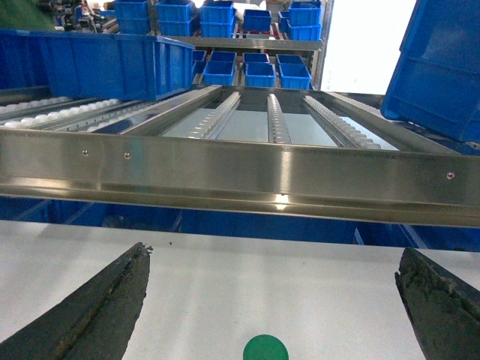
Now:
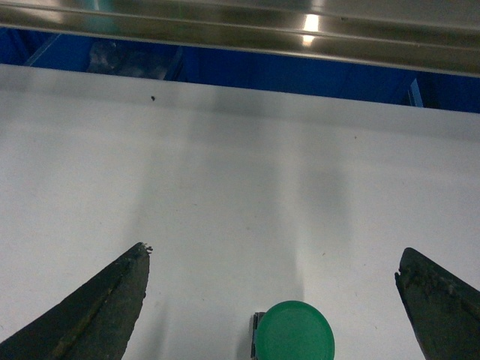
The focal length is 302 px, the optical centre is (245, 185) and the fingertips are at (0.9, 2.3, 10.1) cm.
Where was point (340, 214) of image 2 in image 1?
[295, 310]
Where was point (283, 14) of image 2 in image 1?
[257, 194]
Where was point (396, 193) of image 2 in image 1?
[333, 296]
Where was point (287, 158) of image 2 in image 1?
[259, 277]
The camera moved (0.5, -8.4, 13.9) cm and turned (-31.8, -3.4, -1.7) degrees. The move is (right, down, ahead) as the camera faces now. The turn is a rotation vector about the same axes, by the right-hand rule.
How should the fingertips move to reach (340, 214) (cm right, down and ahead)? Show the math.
In image 1: (295, 310)
Lens distortion: small
Corrected for the turn = (295, 310) rotated by (31.8, 3.4, 1.7) degrees = (309, 137)
Shift in y = 137 − 214 = -77 px
Pixels from centre = 137 − 185 = -48 px
Depth = (focal length × move down − pixels from centre × move ahead) ÷ shift = (302 × (-8.4) − (-48) × 13.9) ÷ (-77) = (-2536.8 − (-667.2)) ÷ (-77) = -1869.6 ÷ (-77) = 24.3 cm
Right of the camera = (x − centre x) × depth ÷ focal length = (340 − 245) × 24.3 ÷ 302 = 7.6 cm
Down from the camera = (y − centre y) × depth ÷ focal length = (214 − 185) × 24.3 ÷ 302 = 2.3 cm
From the fingertips = (right, down, depth) − fingertips = (7.6, 2.3, 24.3) − (0.9, 2.3, 10.1) = (6.7, 0.0, 14.2) cm
Is that point where the fingertips would close? no
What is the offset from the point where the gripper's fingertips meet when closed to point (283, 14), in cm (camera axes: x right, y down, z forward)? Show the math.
In image 1: (257, 194)
Lens distortion: small
Corrected for the turn = (257, 194) rotated by (31.8, 3.4, 1.7) degrees = (281, 10)
Shift in y = 10 − 14 = -4 px, too small to triangulate
Depth ≈ 20.6 cm
Right of the camera = (x − centre x) × depth ÷ focal length = (283 − 245) × 20.6 ÷ 302 = 2.6 cm
Down from the camera = (y − centre y) × depth ÷ focal length = (14 − 185) × 20.6 ÷ 302 = -11.7 cm
From the fingertips = (right, down, depth) − fingertips = (2.6, -11.7, 20.6) − (0.9, 2.3, 10.1) = (1.7, -14.0, 10.5) cm
Is that point where the fingertips would close? no
